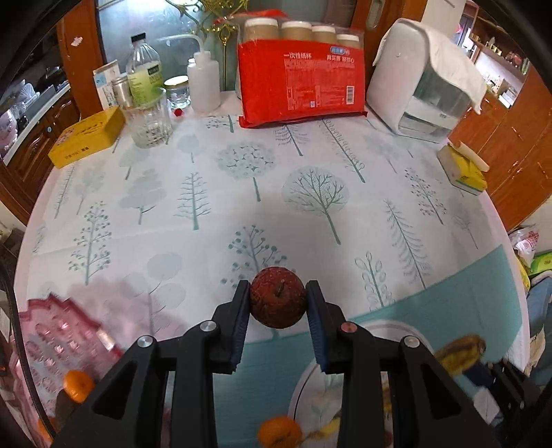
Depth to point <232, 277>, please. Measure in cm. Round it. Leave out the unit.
21
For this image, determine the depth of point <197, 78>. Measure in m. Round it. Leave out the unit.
0.30
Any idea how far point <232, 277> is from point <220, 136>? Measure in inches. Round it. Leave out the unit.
9
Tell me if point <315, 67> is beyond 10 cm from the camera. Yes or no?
yes
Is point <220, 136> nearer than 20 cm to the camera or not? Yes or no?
no
